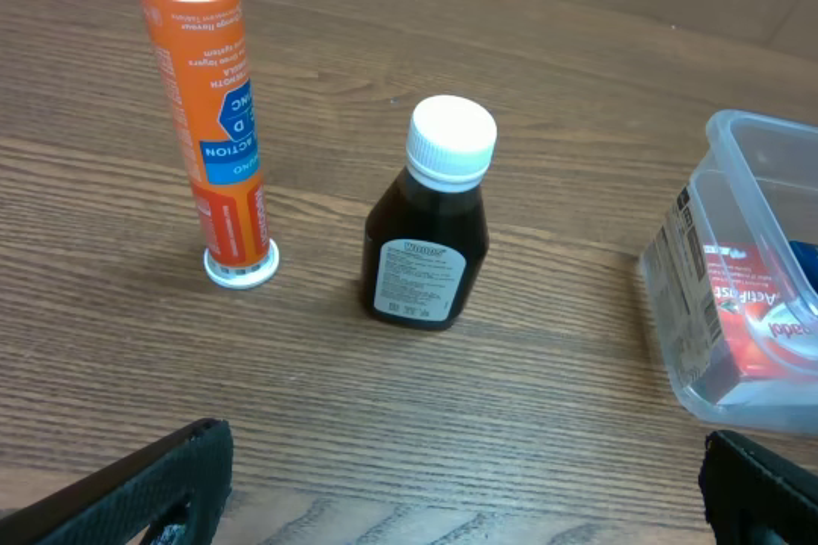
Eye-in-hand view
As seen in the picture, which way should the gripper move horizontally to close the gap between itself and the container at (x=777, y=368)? right
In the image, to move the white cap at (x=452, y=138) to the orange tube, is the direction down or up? up
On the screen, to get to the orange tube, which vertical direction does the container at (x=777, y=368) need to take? up
